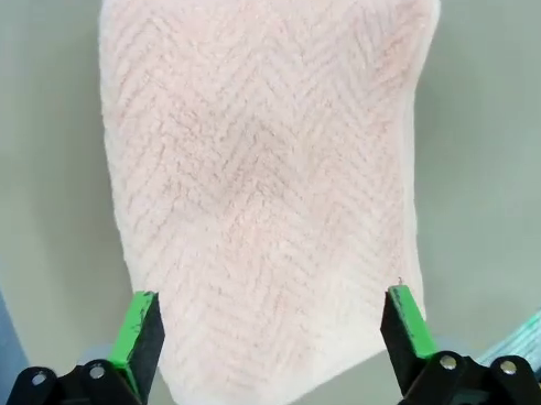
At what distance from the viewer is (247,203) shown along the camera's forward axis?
0.211 metres

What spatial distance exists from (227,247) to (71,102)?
0.125 m

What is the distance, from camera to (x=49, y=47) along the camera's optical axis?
198mm

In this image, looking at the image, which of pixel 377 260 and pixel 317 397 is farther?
pixel 317 397

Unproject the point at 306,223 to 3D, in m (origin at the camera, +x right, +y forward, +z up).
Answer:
(0.021, 0.228, -0.012)

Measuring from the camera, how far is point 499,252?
40.4 cm

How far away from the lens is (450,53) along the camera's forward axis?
1.057ft

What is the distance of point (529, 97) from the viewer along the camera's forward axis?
15.20 inches

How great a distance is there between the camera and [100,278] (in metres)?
0.238

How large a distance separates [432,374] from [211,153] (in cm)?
14.1

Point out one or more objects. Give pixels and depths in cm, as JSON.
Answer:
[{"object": "towel", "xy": [266, 171], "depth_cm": 21.0}]

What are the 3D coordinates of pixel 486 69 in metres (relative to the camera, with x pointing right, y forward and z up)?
(0.218, 0.346, 0.132)

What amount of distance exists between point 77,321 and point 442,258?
32.0 cm

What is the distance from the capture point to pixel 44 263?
0.726 ft

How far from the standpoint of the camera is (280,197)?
0.218 m

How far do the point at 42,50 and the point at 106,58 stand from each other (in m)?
0.067

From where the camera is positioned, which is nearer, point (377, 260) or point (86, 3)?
point (86, 3)

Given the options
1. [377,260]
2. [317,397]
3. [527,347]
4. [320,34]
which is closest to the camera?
[320,34]
